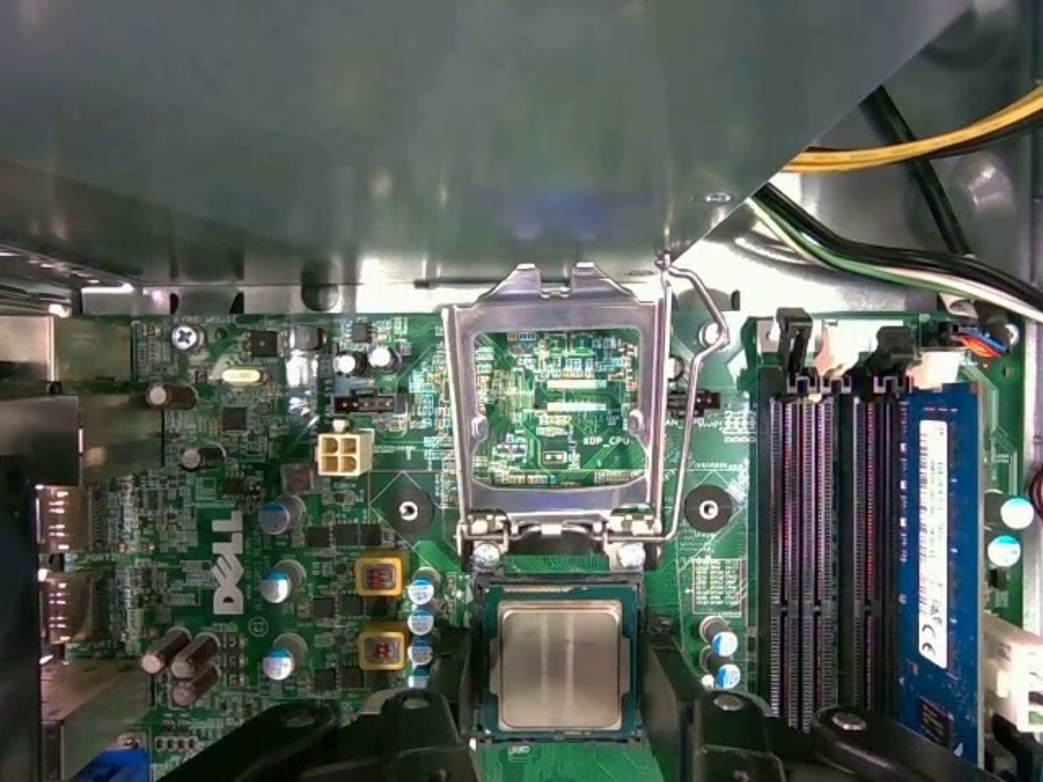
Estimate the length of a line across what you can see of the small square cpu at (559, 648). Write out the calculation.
Actual size ≈ 3.9 cm
Edge pixels: (558, 578), (561, 736)
Size in the image = √((561 − 558)² + (736 − 578)²) = 158 px
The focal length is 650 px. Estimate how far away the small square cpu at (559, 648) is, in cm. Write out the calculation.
Depth = focal length × actual size ÷ size in the image = 650 × 3.9 ÷ 158 = 16.0 cm
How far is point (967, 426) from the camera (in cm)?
13.1
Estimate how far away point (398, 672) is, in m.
0.159
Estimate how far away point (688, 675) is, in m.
0.126
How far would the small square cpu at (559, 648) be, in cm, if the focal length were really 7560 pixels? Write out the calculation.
Depth = focal length × actual size ÷ size in the image = 7560 × 3.9 ÷ 158 = 186.6 cm
